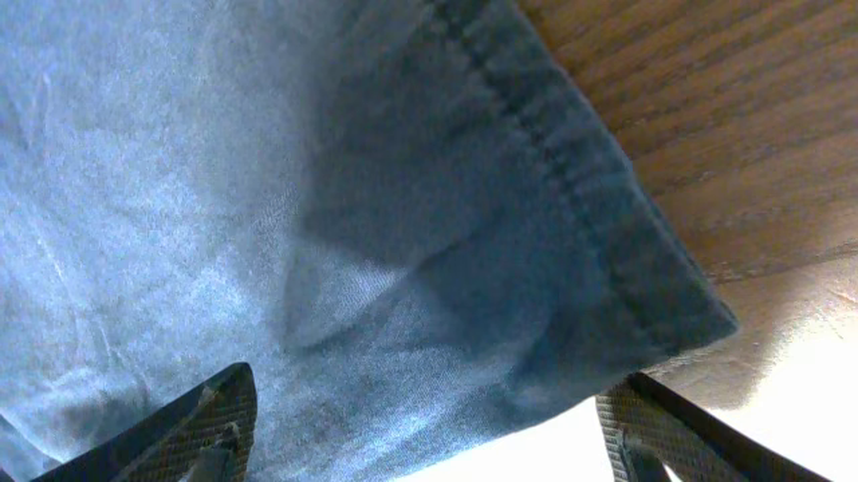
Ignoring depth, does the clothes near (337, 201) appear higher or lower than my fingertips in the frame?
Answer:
higher
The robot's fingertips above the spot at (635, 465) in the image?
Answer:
yes
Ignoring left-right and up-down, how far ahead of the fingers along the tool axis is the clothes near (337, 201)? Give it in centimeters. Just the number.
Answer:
2.5
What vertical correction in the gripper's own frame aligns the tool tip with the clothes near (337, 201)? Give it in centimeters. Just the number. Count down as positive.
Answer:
-3.6
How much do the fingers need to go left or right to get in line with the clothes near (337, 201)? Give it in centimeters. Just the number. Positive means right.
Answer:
-2.1
